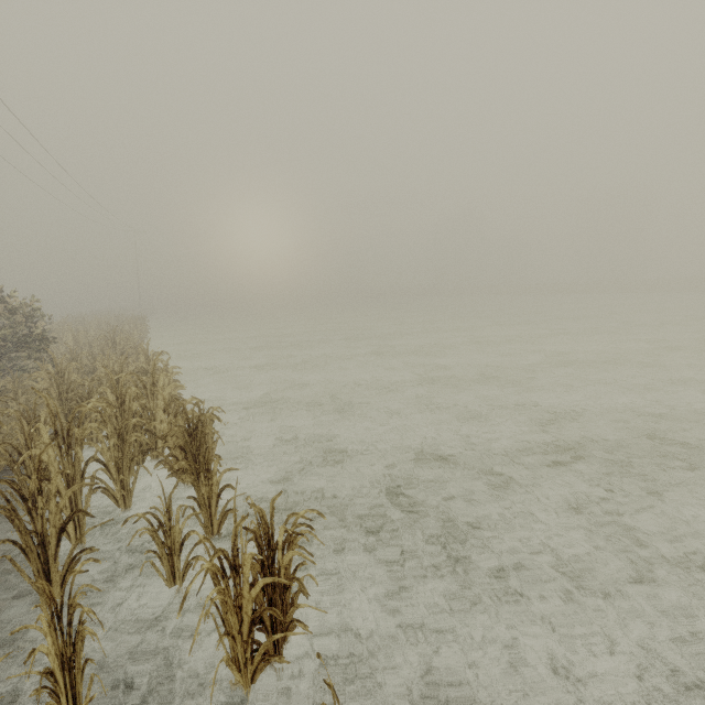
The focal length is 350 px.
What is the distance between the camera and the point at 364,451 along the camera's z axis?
6.87 m

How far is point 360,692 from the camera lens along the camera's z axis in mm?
2805

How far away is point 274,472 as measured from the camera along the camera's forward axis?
623 cm

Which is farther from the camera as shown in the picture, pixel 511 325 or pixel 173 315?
pixel 173 315

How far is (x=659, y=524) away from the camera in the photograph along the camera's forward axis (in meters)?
4.49

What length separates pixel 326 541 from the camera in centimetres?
448

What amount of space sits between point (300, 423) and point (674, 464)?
7.09 metres

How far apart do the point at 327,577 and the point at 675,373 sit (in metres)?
12.5

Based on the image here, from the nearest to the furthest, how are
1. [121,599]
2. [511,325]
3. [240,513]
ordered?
[121,599] < [240,513] < [511,325]

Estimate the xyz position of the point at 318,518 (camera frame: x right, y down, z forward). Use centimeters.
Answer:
(-47, 232, 493)

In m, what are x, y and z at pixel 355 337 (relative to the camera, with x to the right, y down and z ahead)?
(0.17, -0.90, 21.42)

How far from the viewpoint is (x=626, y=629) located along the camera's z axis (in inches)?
126

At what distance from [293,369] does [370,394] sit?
4.73 metres

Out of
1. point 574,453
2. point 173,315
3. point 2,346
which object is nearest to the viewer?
point 574,453

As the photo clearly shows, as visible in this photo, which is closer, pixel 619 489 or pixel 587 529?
pixel 587 529

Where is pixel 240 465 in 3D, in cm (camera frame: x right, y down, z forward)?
(-207, 209, 653)

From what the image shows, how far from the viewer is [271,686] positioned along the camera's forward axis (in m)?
2.87

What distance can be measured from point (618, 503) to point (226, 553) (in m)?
5.28

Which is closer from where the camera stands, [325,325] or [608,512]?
[608,512]

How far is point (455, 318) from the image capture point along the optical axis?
30.3 m

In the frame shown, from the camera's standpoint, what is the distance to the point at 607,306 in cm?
3278

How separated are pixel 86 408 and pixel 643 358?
54.0 ft
